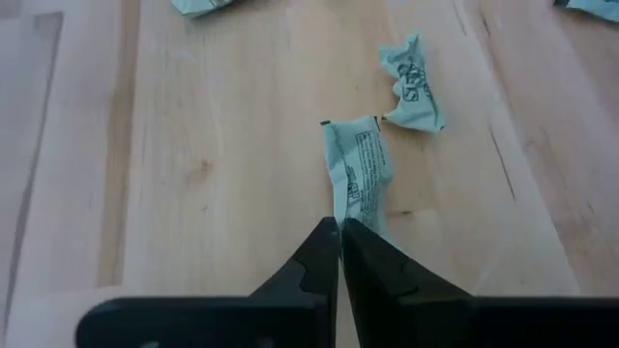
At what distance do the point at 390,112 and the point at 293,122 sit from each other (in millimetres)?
44

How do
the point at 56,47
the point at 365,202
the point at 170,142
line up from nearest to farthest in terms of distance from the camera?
the point at 365,202 < the point at 170,142 < the point at 56,47

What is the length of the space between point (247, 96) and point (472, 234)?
118 mm

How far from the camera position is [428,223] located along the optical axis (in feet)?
0.422

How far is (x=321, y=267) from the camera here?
7.0 cm

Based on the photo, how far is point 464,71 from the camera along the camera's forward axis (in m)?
0.153

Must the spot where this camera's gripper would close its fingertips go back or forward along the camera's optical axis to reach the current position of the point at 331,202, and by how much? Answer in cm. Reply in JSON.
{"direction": "forward", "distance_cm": 2.3}

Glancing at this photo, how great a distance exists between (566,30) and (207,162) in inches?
7.58

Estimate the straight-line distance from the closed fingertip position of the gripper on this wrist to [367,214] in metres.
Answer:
0.013

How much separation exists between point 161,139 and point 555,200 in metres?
0.176

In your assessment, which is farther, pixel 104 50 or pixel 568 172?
pixel 104 50

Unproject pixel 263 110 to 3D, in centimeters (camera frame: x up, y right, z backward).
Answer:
(3.2, -2.3, -14.9)

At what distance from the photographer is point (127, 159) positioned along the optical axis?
5.60 inches

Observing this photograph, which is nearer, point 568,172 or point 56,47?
point 568,172

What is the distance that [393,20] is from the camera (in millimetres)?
166

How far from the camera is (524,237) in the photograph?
0.412 feet

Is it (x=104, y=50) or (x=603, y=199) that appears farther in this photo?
(x=104, y=50)

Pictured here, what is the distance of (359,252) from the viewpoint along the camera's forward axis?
8.1 centimetres

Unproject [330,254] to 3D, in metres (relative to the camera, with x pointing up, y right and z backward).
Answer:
(-0.019, 0.004, -0.077)

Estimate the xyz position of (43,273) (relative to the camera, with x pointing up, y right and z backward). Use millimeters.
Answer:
(-39, -110, -126)

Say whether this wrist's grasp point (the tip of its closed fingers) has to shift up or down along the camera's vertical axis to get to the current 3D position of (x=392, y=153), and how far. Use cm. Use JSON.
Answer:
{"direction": "up", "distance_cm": 3.0}

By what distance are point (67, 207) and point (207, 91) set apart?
0.081 m

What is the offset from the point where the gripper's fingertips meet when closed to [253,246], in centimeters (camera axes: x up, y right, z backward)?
(-0.9, -3.4, -1.8)

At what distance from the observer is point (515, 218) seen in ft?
0.420

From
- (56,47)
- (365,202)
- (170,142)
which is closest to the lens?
(365,202)

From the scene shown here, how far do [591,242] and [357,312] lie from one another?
4.21 inches

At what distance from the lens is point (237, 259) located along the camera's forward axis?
0.126 metres
